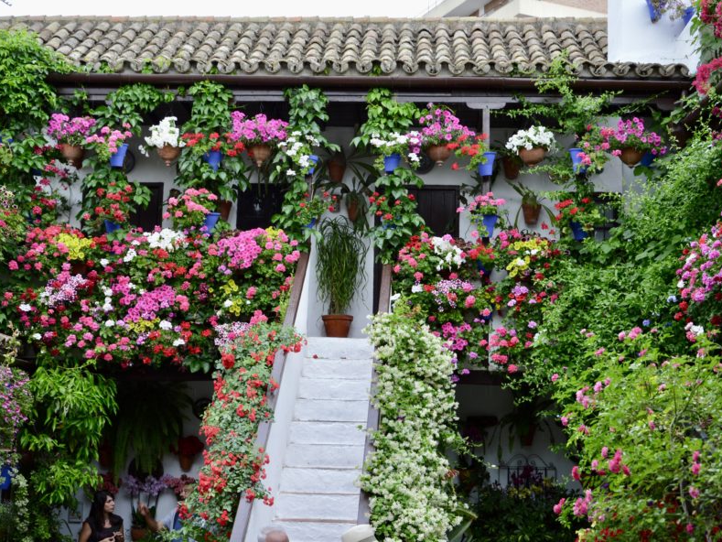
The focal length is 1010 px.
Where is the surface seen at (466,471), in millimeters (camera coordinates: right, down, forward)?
(1254, 2383, 12081)

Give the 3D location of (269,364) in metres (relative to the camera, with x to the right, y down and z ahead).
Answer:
(-0.86, 0.88, 9.53)

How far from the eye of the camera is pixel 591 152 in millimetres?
11497

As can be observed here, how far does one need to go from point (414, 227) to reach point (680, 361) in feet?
19.0

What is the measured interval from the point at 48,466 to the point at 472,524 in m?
4.75

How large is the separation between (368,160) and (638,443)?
7.25 meters

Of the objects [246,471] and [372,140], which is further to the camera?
[372,140]

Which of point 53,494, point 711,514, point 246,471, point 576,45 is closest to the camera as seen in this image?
point 711,514

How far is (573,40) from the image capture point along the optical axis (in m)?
13.4

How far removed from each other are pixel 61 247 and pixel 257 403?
368 centimetres

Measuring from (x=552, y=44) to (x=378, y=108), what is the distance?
110 inches

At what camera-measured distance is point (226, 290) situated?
11311 mm

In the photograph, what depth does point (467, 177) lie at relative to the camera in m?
12.8

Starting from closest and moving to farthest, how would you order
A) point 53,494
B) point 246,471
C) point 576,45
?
point 246,471
point 53,494
point 576,45

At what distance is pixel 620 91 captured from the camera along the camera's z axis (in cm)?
1143

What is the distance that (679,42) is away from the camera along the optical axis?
12094 millimetres

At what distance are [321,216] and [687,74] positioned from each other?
4.63 meters

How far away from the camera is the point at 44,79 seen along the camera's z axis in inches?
470

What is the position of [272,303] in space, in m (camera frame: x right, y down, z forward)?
(-0.99, 0.36, 11.30)

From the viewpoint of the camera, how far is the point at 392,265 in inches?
455

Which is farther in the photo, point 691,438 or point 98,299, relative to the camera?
point 98,299

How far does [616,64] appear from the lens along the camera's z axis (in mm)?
11457
